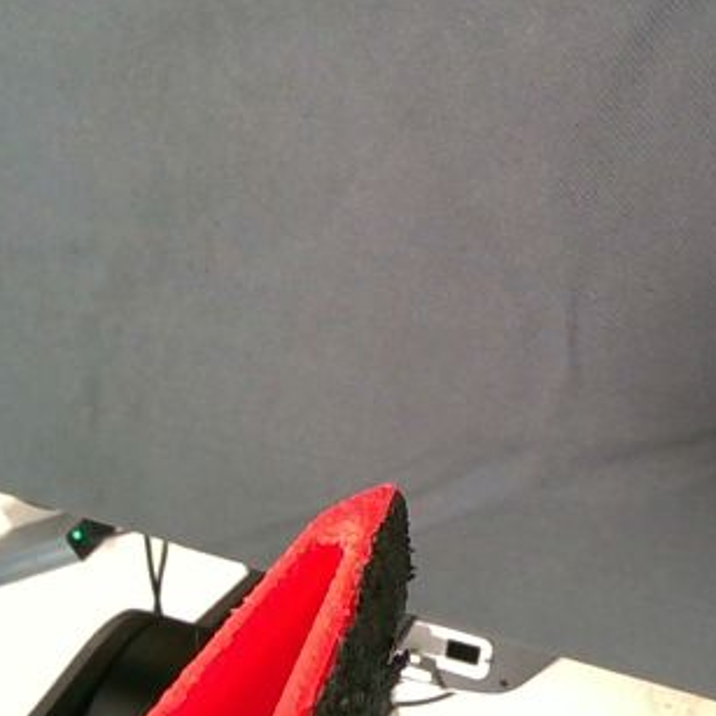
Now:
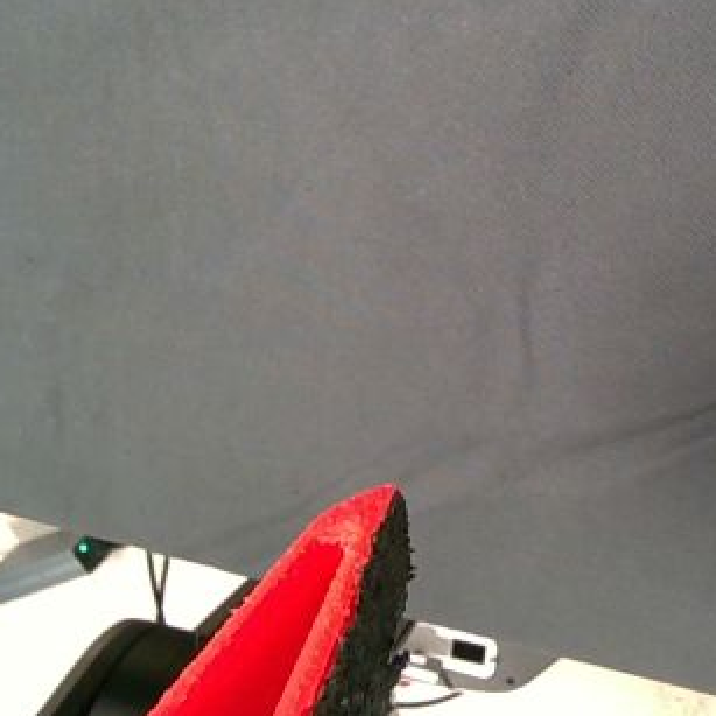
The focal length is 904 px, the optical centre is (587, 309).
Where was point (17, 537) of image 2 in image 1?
[10, 521]
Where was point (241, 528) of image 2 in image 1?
[273, 526]
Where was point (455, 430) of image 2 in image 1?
[497, 434]
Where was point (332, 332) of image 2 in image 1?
[378, 332]
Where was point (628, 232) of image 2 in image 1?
[683, 243]
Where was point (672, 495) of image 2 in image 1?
[712, 507]
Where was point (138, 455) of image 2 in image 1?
[173, 449]
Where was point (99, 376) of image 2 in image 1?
[138, 368]
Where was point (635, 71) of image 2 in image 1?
[699, 83]
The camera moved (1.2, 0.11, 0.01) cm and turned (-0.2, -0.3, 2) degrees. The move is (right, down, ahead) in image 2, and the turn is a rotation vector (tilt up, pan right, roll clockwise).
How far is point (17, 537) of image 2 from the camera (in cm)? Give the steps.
Match in image 1: (10, 521)
Lens distortion: too large to triangulate
Estimated depth ~ 136.1 cm
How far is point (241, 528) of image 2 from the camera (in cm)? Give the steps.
Match in image 1: (273, 526)
Lens distortion: small
Corrected for the turn = (273, 526) rotated by (0.2, 0.3, -2) degrees = (286, 533)
Disparity in x = 286 - 241 = 45 px
Pixels from centre = 286 - 587 = -301 px
Depth = (focal length * move right - pixels from centre * move ahead) / disparity = (904 * 1.2 - (-301) * 0.01) / 45 = (1084.8 - (-3.01)) / 45 = 1087.81 / 45 = 24.2 cm
